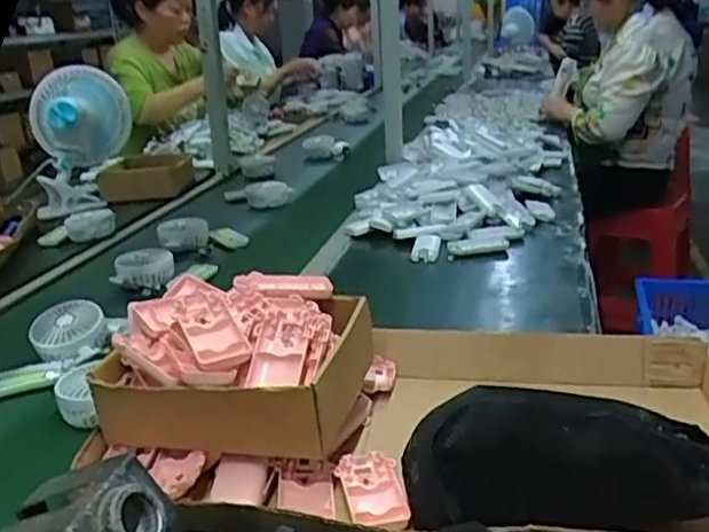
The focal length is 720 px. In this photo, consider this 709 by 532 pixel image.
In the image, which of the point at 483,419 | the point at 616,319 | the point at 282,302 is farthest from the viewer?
the point at 616,319

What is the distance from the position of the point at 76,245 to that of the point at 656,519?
122.0 centimetres

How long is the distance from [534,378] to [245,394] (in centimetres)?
34.5

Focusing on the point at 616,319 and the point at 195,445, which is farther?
the point at 616,319

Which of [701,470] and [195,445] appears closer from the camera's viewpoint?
[701,470]

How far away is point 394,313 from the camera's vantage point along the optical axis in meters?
1.146

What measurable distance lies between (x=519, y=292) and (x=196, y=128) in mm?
1609

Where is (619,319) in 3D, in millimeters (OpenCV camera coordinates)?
(1017, 205, 2751)

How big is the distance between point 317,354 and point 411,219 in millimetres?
800

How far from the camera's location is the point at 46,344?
2.930 feet

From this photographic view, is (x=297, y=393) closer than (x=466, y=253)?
Yes

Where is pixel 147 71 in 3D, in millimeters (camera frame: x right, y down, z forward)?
(-758, -710, 2615)

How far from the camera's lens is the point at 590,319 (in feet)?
3.118

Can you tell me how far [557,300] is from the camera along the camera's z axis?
3.297 feet

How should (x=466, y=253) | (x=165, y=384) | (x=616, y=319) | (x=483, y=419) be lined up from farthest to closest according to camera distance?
1. (x=616, y=319)
2. (x=466, y=253)
3. (x=165, y=384)
4. (x=483, y=419)

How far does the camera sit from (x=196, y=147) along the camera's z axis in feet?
7.305

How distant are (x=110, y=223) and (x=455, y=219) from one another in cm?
69.9

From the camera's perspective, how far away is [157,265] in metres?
1.166

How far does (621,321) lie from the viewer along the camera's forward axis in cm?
276.5

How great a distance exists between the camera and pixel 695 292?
191.9 cm

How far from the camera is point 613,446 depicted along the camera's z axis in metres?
0.525

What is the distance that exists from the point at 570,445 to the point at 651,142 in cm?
191.5

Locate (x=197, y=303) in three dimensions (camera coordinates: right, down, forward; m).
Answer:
(-0.144, 0.034, 0.659)
